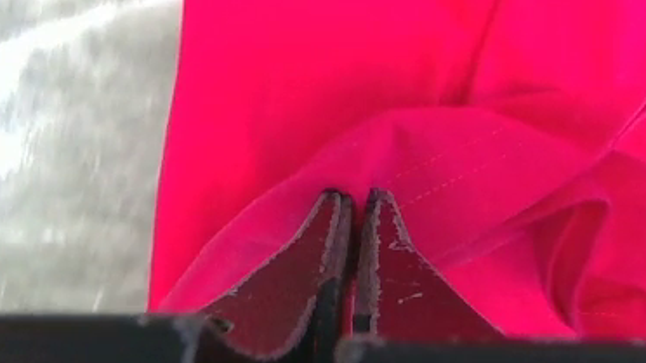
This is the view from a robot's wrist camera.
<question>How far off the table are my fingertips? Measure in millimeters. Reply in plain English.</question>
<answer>The tips are 114 millimeters up.</answer>
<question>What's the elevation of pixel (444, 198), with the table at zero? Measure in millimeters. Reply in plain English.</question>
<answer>It's 111 millimeters up.</answer>
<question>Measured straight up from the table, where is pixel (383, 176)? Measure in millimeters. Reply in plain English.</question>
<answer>It's 105 millimeters up.</answer>
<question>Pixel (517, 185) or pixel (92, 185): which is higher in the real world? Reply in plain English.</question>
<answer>It's pixel (517, 185).</answer>
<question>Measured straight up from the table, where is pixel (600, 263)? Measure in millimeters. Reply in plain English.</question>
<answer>Its height is 110 millimeters.</answer>
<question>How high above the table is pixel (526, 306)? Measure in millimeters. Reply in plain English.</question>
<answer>It's 102 millimeters up.</answer>
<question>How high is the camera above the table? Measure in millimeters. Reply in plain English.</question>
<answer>The camera is at 249 millimeters.</answer>
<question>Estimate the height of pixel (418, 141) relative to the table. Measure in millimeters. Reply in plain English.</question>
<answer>Its height is 99 millimeters.</answer>
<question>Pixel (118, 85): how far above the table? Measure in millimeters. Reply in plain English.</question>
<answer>Its height is 0 millimeters.</answer>
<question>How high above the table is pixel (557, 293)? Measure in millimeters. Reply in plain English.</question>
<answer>It's 109 millimeters up.</answer>
